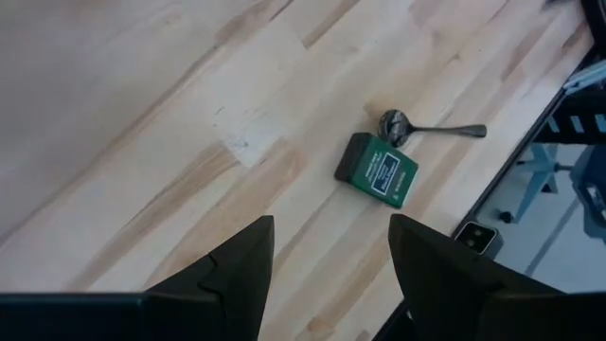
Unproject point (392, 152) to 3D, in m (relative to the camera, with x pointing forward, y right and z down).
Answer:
(0.337, 0.095, -0.023)

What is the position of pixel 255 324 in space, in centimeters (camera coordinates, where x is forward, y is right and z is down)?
(8.1, -1.3, 4.0)

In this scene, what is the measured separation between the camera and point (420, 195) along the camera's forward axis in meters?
0.399

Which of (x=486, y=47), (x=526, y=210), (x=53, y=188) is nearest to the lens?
(x=53, y=188)

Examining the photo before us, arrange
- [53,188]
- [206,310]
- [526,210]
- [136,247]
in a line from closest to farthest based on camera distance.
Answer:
[206,310], [53,188], [136,247], [526,210]

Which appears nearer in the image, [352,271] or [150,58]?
[150,58]

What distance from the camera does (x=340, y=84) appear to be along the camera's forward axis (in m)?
0.334

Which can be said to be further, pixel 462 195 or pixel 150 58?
pixel 462 195

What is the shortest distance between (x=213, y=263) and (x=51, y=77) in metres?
0.258

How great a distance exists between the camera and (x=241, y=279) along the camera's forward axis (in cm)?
6.9

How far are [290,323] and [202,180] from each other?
189 mm

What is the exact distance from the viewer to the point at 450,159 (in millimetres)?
413

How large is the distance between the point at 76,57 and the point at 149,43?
0.180 feet

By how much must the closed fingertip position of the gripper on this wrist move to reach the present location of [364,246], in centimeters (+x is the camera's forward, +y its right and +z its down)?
(26.3, 6.1, 7.0)

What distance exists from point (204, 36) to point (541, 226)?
2.326 metres

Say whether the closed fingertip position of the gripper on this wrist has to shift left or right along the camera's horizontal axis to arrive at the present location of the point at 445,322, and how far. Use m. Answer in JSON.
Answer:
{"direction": "right", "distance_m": 0.023}

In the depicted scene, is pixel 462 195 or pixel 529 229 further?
pixel 529 229

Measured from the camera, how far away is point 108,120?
25.2cm

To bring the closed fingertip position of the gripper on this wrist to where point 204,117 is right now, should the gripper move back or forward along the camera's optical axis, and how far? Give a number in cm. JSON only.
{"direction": "forward", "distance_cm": 17.3}

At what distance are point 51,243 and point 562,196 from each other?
2538 mm

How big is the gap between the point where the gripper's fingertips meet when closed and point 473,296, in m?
0.054

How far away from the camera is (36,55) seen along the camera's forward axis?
0.752 feet

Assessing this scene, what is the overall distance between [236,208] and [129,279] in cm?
11.2

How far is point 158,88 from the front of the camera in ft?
0.867

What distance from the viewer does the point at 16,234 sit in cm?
23.7

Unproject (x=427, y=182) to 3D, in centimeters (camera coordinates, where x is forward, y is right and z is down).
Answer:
(40.1, 16.0, 1.2)

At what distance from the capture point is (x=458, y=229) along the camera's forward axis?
428 mm
